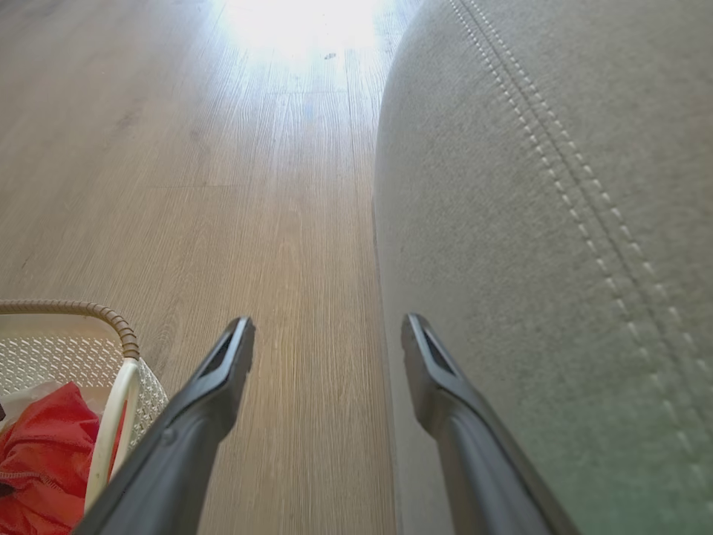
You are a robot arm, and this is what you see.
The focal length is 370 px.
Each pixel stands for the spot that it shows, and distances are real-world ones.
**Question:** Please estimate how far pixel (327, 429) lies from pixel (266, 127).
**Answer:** 21.6 inches

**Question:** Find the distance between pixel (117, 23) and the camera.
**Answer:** 38.9 inches

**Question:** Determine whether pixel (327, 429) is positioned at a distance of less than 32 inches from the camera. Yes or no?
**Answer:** yes

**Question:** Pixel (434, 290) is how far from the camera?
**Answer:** 7.1 inches

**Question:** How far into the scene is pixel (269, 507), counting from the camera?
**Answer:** 13.1 inches

